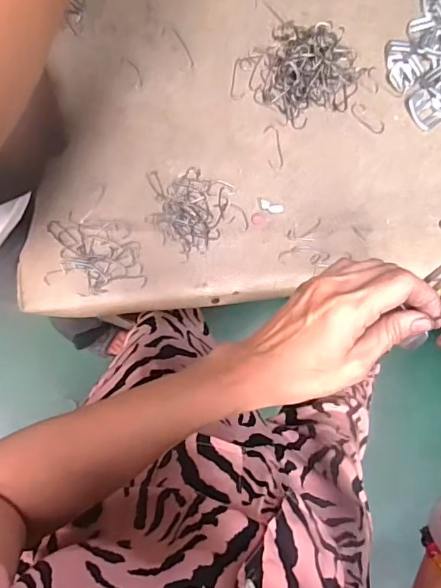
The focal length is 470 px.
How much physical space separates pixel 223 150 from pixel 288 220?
0.094 metres

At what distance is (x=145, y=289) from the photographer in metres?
0.452

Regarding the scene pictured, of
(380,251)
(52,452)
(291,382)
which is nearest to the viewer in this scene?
(291,382)

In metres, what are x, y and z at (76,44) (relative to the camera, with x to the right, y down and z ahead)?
(-0.140, -0.245, 0.487)

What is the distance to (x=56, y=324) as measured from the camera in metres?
0.977

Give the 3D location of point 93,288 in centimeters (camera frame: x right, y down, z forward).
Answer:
(-11.7, -0.4, 44.9)

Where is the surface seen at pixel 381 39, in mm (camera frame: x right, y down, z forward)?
(168, -264, 490)

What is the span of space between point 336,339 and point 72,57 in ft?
1.312

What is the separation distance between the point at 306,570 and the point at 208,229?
1.014 feet

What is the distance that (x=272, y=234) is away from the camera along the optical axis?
18.08 inches

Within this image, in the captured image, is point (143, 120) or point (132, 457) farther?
point (143, 120)

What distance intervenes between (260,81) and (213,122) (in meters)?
0.064

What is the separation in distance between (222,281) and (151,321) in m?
0.250

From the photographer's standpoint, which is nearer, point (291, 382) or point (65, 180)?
point (291, 382)

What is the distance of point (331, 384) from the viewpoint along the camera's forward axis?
0.275 m

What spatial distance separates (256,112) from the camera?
478 millimetres

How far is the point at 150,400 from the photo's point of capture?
301 millimetres

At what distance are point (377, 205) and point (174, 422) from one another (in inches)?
11.79

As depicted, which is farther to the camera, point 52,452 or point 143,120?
point 143,120

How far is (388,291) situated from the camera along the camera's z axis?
26.0cm

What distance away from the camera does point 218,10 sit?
48.8 centimetres

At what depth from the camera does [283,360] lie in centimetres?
27.5

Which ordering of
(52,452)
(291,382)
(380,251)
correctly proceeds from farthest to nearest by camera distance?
(380,251) → (52,452) → (291,382)
